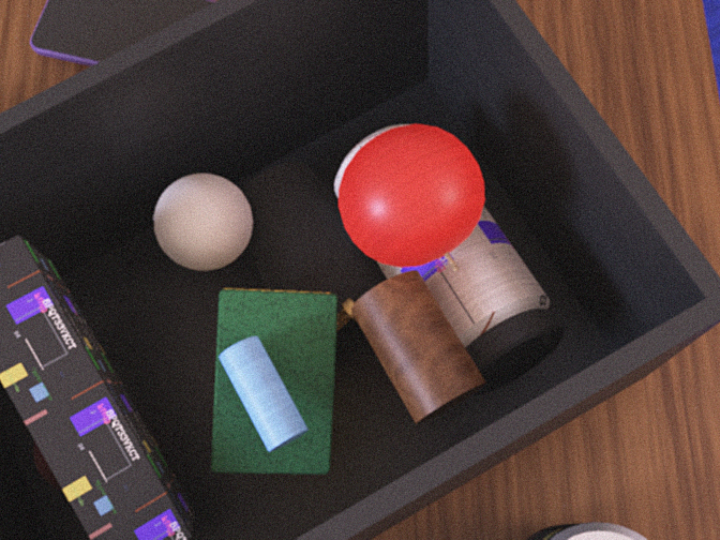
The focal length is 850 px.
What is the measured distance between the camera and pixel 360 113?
0.587 m

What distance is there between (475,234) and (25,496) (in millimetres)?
318

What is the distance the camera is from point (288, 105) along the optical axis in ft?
1.740

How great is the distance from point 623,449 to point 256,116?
303mm

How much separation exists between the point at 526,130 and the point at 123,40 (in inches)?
12.54

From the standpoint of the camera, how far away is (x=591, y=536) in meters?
0.395

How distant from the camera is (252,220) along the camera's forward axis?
0.498m

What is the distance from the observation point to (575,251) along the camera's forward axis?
0.492m

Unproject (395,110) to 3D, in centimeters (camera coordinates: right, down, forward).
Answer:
(2.5, -11.1, 58.9)

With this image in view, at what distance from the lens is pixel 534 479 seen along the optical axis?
0.511 meters

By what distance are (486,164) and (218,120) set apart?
0.601 feet

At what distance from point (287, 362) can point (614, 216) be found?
178 mm

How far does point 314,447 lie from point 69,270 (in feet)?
0.787

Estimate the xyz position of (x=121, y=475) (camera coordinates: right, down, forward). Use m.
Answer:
(-0.112, 0.096, 0.398)

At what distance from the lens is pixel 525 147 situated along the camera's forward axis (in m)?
0.480

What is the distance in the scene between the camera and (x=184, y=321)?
55.6 cm

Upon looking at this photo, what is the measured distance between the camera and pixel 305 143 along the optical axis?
0.584 m

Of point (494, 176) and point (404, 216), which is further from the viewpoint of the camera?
point (494, 176)

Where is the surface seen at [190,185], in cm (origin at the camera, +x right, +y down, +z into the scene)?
(-9.5, -4.7, 47.7)
